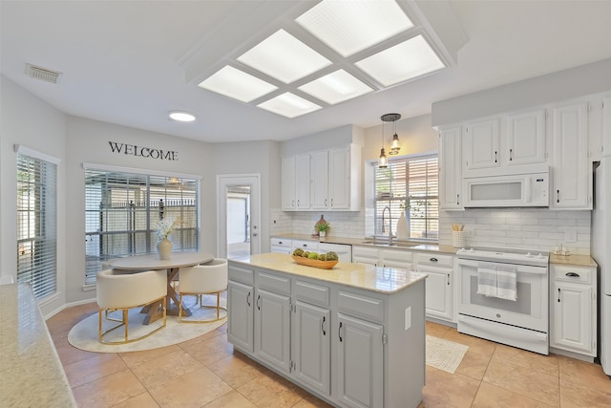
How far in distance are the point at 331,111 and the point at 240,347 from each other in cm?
322

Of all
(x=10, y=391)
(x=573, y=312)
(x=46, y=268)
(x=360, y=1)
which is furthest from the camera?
(x=46, y=268)

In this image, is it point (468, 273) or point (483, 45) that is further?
point (468, 273)

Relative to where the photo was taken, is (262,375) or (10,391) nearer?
(10,391)

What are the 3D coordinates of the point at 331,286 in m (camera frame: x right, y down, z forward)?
(0.19, 0.60, 2.16)

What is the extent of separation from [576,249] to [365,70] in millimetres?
3001

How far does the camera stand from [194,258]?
4.07 metres

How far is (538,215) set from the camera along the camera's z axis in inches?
134

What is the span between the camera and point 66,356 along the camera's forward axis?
2955 millimetres

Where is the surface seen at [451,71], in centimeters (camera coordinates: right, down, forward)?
(149, -136, 305)

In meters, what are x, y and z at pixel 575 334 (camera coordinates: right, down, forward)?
(2.55, 1.24, 2.81)

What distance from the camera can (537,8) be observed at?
84.4 inches

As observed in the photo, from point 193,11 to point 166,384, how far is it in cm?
295

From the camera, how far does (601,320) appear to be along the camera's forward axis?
265 centimetres

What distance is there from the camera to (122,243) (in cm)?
501

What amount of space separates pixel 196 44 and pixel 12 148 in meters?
2.49

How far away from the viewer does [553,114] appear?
3.14 metres

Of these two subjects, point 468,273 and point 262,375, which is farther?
point 468,273

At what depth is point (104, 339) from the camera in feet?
10.9

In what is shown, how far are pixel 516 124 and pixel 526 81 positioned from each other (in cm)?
46

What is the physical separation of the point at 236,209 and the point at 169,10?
428cm

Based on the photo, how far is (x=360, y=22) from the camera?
188cm

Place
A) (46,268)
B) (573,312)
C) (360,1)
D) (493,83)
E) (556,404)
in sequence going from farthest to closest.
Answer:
(46,268) → (493,83) → (573,312) → (556,404) → (360,1)
